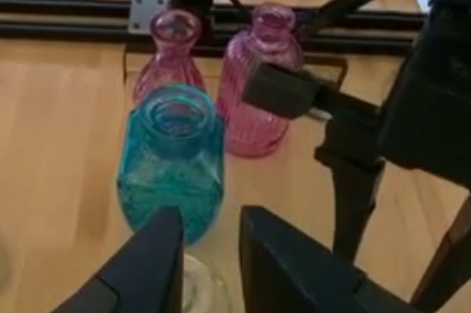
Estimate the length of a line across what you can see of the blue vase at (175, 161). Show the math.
Actual span ≈ 6.2 cm
Edges: (124, 152), (223, 170)
Span in the image = √((223 - 124)² + (170 - 152)²) = 101 px
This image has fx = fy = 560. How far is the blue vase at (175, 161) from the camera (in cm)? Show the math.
Depth = focal length · actual span / span in the image = 560 · 6.2 / 101 = 34.4 cm
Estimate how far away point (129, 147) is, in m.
0.348
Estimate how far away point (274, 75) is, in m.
0.253
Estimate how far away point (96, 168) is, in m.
0.640
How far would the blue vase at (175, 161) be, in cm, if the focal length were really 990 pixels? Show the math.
Depth = focal length · actual span / span in the image = 990 · 6.2 / 101 = 60.8 cm
